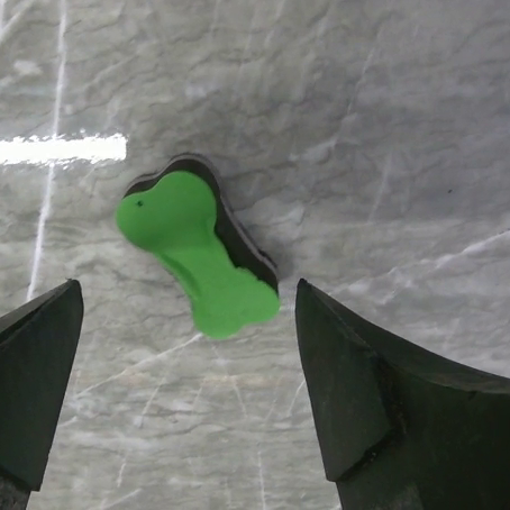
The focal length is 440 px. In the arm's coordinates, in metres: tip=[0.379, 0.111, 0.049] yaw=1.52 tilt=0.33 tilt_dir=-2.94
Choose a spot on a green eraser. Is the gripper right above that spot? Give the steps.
Green eraser: at (196, 249)
Spot straight below the gripper: (192, 262)
Error right in the picture ~ 0.002 m
Error up in the picture ~ 0.006 m
Picture right, in the arm's axes = (cos(yaw), sin(yaw)) = (cos(1.52), sin(1.52)) = (0.051, 0.999)
Picture up, in the arm's axes = (-sin(yaw), cos(yaw)) = (-0.999, 0.051)
Move = error right * picture right + error up * picture up = 0.002 * (0.051, 0.999) + 0.006 * (-0.999, 0.051) = (-0.006, 0.002) m
Goal = tip + move = (0.379, 0.111) + (-0.006, 0.002) = (0.373, 0.113) m
Distance to move = sqrt((-0.006)**2 + 0.002**2) = 0.006 m
Lined up (within 0.02 m)? 0.006 < 0.02, so yes
